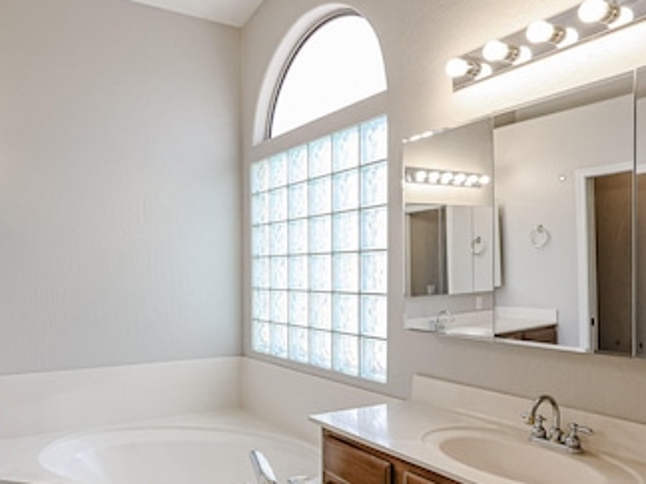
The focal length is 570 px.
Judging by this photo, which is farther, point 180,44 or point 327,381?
point 180,44

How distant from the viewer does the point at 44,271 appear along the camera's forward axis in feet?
9.88

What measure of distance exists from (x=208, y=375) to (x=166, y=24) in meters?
2.21

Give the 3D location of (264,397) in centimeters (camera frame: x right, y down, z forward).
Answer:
(-37, 96, 344)

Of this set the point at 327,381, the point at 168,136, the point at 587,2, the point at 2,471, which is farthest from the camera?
the point at 168,136

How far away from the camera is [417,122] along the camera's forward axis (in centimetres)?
254

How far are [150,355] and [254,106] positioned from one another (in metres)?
1.69

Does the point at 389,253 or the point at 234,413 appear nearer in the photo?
the point at 389,253

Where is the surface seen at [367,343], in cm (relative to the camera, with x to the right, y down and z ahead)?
(20, 50, 281)

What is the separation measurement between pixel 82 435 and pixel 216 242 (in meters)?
1.42

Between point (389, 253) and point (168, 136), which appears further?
point (168, 136)

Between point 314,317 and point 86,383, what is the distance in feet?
4.46

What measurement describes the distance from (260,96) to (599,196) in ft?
7.34

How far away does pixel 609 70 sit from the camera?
190cm

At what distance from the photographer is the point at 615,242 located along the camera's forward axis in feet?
6.11

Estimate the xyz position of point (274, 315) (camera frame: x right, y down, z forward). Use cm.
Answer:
(-32, 46, 349)

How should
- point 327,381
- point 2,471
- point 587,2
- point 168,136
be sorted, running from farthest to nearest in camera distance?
1. point 168,136
2. point 327,381
3. point 2,471
4. point 587,2

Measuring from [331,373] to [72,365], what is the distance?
4.83 feet

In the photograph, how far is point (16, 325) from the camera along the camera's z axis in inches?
114

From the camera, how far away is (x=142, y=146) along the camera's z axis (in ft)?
11.1

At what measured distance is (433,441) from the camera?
1.91 metres

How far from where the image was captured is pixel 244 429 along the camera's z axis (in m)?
3.19

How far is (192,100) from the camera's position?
11.8 ft
